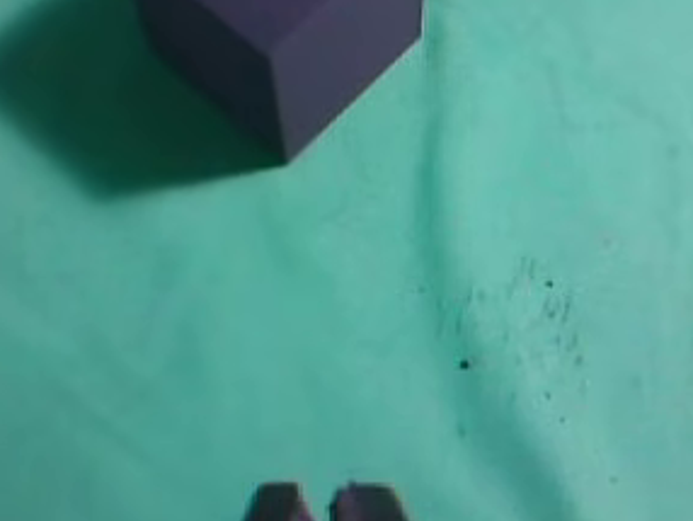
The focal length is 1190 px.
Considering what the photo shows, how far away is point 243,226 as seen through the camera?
1.494 ft

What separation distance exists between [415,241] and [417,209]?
13mm

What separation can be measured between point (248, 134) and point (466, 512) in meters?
0.168

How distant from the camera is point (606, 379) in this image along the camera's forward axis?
42.8cm

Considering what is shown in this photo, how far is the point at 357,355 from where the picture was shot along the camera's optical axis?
435 millimetres

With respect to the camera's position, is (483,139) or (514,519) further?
(483,139)

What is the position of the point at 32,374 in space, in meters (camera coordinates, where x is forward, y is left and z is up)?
(0.435, 0.115, -0.042)

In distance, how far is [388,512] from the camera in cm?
10.6

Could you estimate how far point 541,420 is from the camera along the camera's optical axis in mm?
422

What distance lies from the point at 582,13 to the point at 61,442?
0.267 m

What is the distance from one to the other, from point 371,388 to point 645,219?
123mm

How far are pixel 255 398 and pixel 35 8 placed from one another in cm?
19.8

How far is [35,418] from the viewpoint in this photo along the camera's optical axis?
42.9cm

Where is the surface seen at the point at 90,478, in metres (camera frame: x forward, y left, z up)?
(0.419, 0.090, -0.077)

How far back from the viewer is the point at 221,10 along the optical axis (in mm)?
397

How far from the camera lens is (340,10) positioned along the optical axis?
41.0 centimetres

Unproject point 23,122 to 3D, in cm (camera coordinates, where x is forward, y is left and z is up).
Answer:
(47.7, 13.1, 5.6)

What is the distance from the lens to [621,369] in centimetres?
42.9

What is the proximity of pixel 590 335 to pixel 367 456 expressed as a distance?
92 mm
